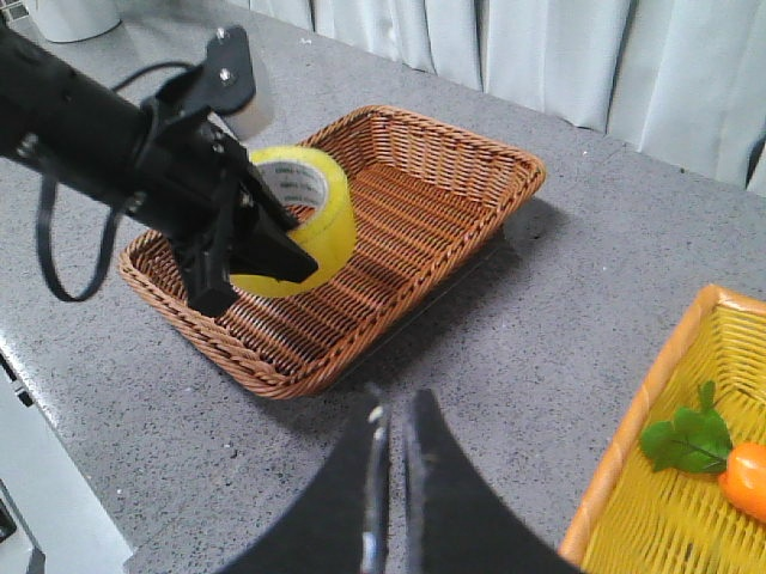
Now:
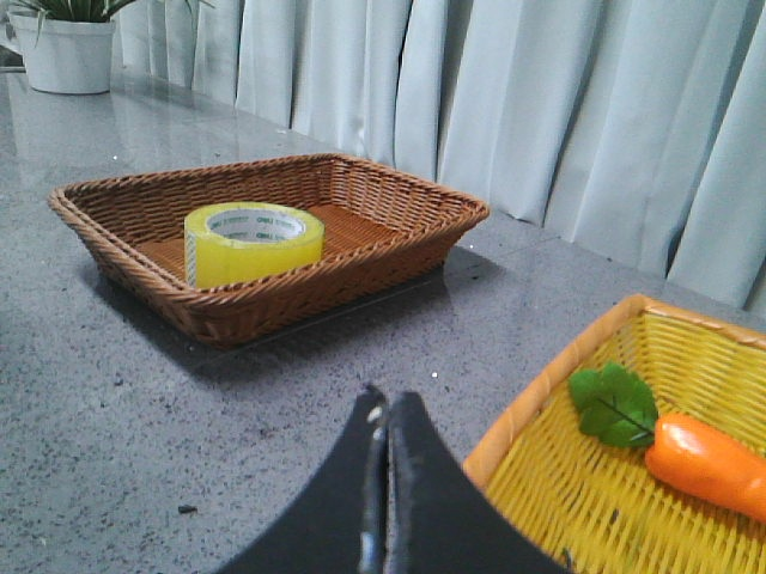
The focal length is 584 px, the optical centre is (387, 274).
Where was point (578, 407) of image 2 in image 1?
[652, 454]
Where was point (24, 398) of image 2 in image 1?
[163, 487]
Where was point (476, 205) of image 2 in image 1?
[531, 166]
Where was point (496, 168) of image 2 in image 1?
[547, 73]
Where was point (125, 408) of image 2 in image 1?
[246, 483]
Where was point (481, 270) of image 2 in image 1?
[543, 224]
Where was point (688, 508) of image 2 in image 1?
[759, 530]
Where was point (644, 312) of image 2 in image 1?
[717, 306]
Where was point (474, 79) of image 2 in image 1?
out of view
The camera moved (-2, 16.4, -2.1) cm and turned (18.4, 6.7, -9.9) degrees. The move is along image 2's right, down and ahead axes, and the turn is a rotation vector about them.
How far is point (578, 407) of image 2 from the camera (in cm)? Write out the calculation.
Match in image 1: (652, 454)
Lens distortion: small
Corrected for the turn = (652, 454) rotated by (-18.4, -6.7, 9.9) degrees = (557, 722)
Shift in y = 722 − 407 = 315 px
Pixels from centre = 722 − 274 = 448 px
Depth = (focal length × move down − pixels from centre × move ahead) ÷ shift = (584 × 16.4 − 448 × (-2.1)) ÷ 315 = (9577.6 − (-940.8)) ÷ 315 = 10518.4 ÷ 315 = 33.4 cm
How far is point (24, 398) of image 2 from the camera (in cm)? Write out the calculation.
Match in image 1: (163, 487)
Lens distortion: small
Corrected for the turn = (163, 487) rotated by (-18.4, -6.7, 9.9) degrees = (-35, 697)
Shift in y = 697 − 398 = 299 px
Pixels from centre = 697 − 274 = 423 px
Depth = (focal length × move down − pixels from centre × move ahead) ÷ shift = (584 × 16.4 − 423 × (-2.1)) ÷ 299 = (9577.6 − (-888.3)) ÷ 299 = 10465.9 ÷ 299 = 35.0 cm
